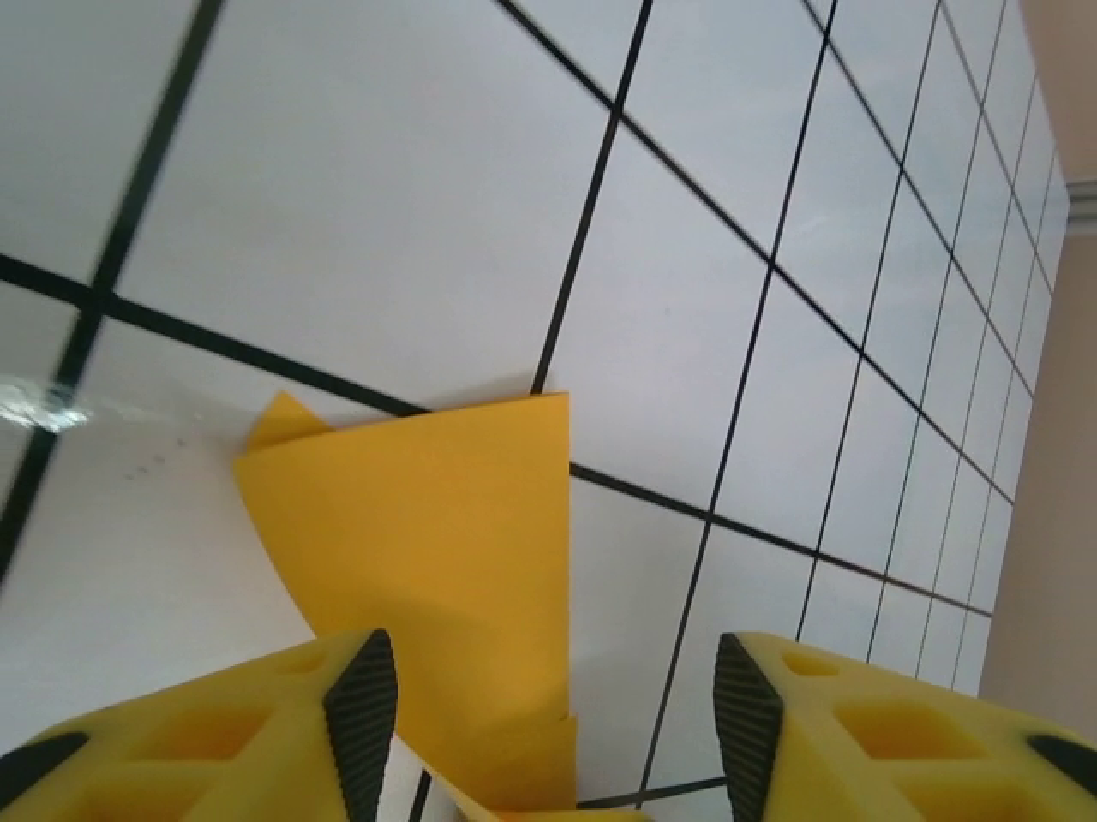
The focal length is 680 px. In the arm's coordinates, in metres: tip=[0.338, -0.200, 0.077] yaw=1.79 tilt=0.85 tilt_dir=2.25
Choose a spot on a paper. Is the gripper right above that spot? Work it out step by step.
Paper: at (431, 533)
Spot straight below the gripper: (319, 551)
Gap right in the image ≈ 0.026 m
Gap up in the image ≈ -0.001 m
Image right, in the arm's axes = (cos(yaw), sin(yaw)) = (cos(1.79), sin(1.79)) = (-0.217, 0.976)
Image up, in the arm's axes = (-sin(yaw), cos(yaw)) = (-0.976, -0.217)
Move = gap right × image right + gap up × image up = 0.026 × (-0.217, 0.976) + (-0.001) × (-0.976, -0.217) = (-0.005, 0.026) m
New position = tip + move = (0.338, -0.200) + (-0.005, 0.026) = (0.333, -0.174) m
Distance to move = √((-0.005)² + 0.026²) = 0.026 m
Lined up (within 0.02 m)? 0.026 ≥ 0.02, so no
